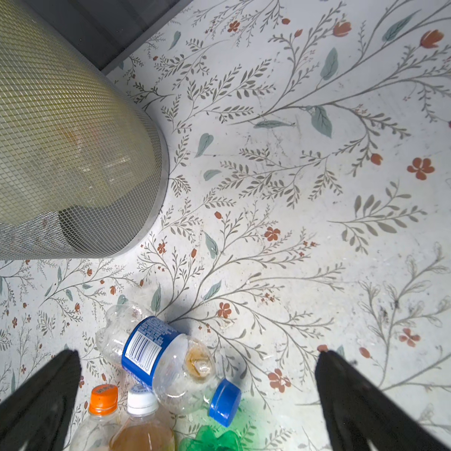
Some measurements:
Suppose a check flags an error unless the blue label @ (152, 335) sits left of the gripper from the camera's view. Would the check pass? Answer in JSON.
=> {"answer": "yes"}
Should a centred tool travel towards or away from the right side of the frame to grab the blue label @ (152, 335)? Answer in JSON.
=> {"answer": "away from"}
